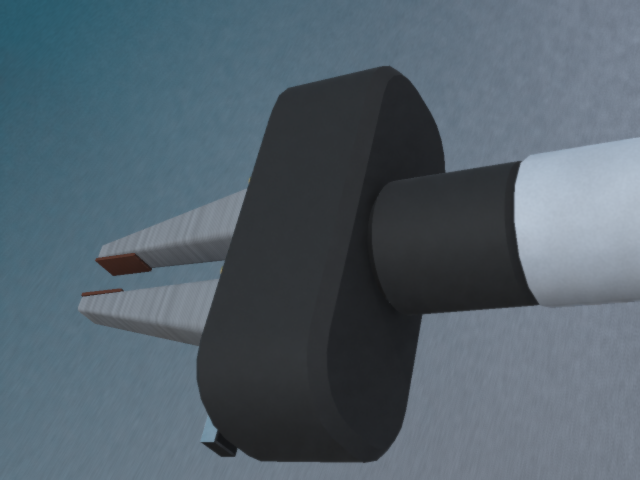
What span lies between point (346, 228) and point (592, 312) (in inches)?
68.61

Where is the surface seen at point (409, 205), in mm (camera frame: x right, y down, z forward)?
(25, -10, 259)

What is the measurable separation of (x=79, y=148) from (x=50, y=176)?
0.116 m

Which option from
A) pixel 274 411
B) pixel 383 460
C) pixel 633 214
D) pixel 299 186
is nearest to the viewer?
pixel 633 214

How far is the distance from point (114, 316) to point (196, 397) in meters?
1.458

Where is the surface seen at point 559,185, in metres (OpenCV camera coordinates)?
(0.061, -0.014, 0.236)

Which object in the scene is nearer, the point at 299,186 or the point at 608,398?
the point at 299,186

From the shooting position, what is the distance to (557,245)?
9.21 inches

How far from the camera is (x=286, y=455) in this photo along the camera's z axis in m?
0.263

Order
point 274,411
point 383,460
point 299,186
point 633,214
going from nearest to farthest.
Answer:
1. point 633,214
2. point 274,411
3. point 299,186
4. point 383,460

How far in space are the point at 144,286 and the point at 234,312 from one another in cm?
171.8

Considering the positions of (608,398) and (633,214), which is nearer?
(633,214)

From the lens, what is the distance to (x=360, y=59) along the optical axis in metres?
2.546

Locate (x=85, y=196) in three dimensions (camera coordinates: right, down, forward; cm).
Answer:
(-53.9, -10.0, 213.5)

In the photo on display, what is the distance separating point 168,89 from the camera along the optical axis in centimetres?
243.5

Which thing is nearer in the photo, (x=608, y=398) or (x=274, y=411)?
(x=274, y=411)

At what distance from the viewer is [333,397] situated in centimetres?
23.9

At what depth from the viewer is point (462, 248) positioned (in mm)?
248

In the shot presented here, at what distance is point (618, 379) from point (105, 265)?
1603mm

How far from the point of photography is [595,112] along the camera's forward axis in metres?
2.388

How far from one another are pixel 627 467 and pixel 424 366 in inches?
16.05

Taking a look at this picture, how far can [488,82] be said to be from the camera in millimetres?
2477

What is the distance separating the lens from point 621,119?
7.772 ft
